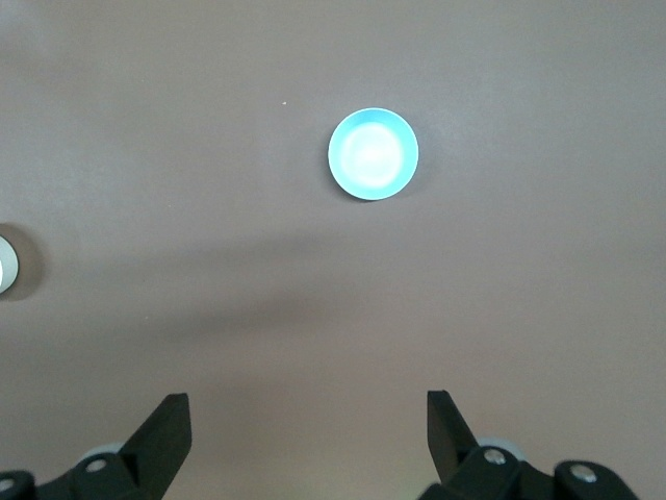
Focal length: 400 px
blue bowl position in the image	(373, 153)
